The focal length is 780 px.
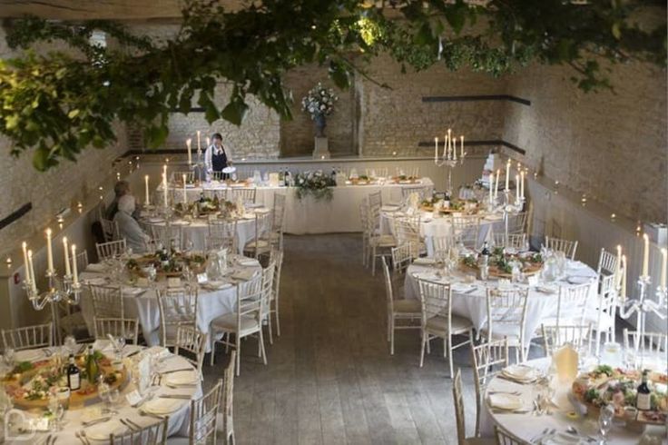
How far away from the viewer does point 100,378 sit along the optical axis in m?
5.67

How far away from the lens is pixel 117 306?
7.88m

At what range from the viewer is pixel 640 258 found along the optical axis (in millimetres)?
9312

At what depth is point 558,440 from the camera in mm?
4871

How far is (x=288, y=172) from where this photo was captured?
1491 centimetres

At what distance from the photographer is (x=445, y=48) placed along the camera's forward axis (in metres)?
10.5

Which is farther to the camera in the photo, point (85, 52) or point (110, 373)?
point (85, 52)

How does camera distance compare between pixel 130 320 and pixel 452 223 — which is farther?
pixel 452 223

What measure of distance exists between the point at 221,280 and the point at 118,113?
5426mm

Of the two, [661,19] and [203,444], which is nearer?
[661,19]

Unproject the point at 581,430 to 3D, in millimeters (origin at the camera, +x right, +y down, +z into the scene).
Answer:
(1585, 1335, 5004)

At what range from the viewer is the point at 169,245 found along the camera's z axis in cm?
984

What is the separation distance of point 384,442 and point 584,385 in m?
2.04

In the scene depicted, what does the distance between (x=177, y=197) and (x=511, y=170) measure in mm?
6387

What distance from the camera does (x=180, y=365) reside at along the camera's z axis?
6.08 metres

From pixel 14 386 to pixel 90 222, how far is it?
644 centimetres

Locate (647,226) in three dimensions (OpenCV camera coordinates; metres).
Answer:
(3.72, 0.05, 9.27)

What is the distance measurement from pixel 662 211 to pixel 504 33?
7.13 m

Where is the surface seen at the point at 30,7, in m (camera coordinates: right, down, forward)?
(-3.31, -2.34, 8.51)

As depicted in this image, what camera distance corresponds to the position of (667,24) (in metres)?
2.63

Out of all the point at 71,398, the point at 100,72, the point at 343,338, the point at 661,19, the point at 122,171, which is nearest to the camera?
the point at 661,19

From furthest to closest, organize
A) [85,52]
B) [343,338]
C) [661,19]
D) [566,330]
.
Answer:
[85,52] → [343,338] → [566,330] → [661,19]

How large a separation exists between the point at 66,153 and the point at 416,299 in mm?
6231
